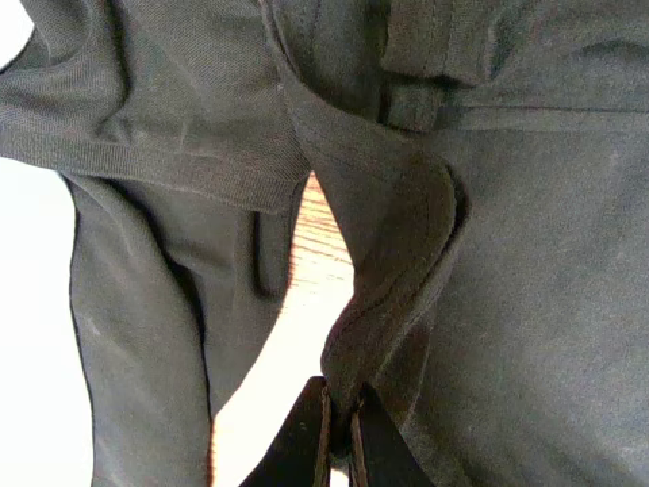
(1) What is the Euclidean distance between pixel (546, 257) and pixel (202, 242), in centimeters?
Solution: I get 14.8 centimeters.
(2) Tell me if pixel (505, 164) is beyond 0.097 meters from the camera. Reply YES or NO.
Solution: YES
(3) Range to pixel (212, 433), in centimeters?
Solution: Its depth is about 25.8 centimeters.
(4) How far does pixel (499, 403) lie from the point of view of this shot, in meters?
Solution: Roughly 0.192 meters from the viewpoint.
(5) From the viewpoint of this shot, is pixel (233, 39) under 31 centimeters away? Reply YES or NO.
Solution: YES
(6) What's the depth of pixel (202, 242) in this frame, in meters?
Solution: The depth is 0.206 meters.
